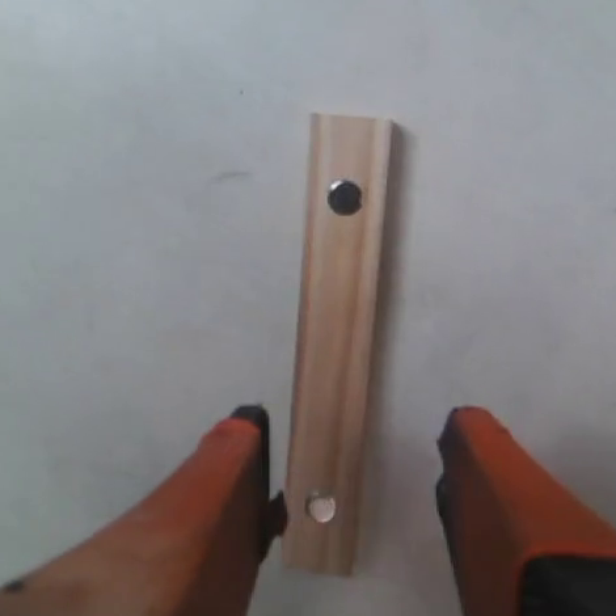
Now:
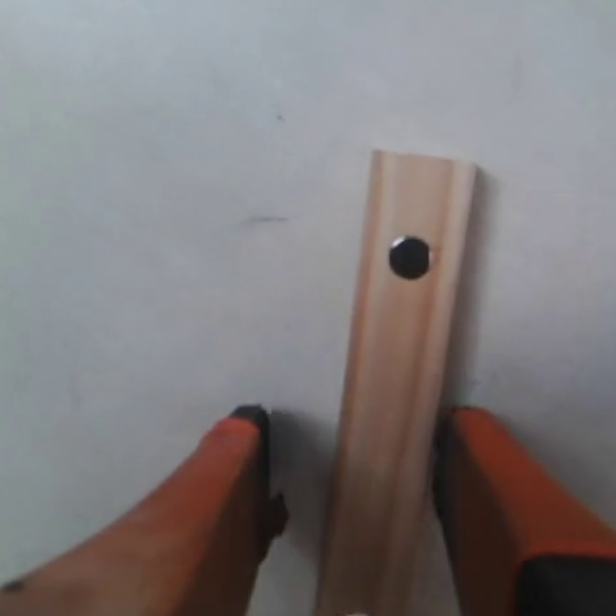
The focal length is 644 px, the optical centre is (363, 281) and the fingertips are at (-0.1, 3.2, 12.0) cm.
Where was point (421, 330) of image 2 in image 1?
[357, 258]
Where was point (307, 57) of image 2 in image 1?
[259, 42]
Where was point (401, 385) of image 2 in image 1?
[343, 307]
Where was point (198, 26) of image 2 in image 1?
[174, 23]
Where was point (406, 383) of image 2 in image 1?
[347, 304]
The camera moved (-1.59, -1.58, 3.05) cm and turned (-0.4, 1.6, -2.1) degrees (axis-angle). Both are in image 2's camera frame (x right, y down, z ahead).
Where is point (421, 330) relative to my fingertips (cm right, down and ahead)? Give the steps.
Match in image 1: (357, 258)
Lens distortion: small
Corrected for the turn = (357, 258) rotated by (0.4, -1.6, 2.1) degrees = (340, 253)
Shift in x = 340 - 421 = -81 px
Pixels from centre = 340 - 363 = -23 px
Depth = (focal length * move right - pixels from centre * move ahead) / shift = (644 * (-1.59) - (-23) * 3.05) / (-81) = (-1023.96 - (-70.15)) / (-81) = -953.81 / (-81) = 11.8 cm
Right of the camera = (x - centre x) * depth / focal length = (421 - 363) * 11.8 / 644 = 1.1 cm
Down from the camera = (y - centre y) * depth / focal length = (330 - 281) * 11.8 / 644 = 0.9 cm
Offset = (right, down, depth) - fingertips = (1.1, 0.9, 11.8) - (-0.1, 3.2, 12.0) = (1.2, -2.3, -0.2) cm
Between the fingers? no
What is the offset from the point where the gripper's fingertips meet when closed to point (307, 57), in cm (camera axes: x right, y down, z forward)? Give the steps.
Match in image 1: (259, 42)
Lens distortion: small
Corrected for the turn = (259, 42) rotated by (0.4, -1.6, 2.1) degrees = (249, 32)
Shift in x = 249 - 307 = -58 px
Pixels from centre = 249 - 363 = -114 px
Depth = (focal length * move right - pixels from centre * move ahead) / shift = (644 * (-1.59) - (-114) * 3.05) / (-58) = (-1023.96 - (-347.7)) / (-58) = -676.26 / (-58) = 11.7 cm
Right of the camera = (x - centre x) * depth / focal length = (307 - 363) * 11.7 / 644 = -1.0 cm
Down from the camera = (y - centre y) * depth / focal length = (57 - 281) * 11.7 / 644 = -4.1 cm
Offset = (right, down, depth) - fingertips = (-1.0, -4.1, 11.7) - (-0.1, 3.2, 12.0) = (-0.9, -7.3, -0.3) cm
Between the fingers? no
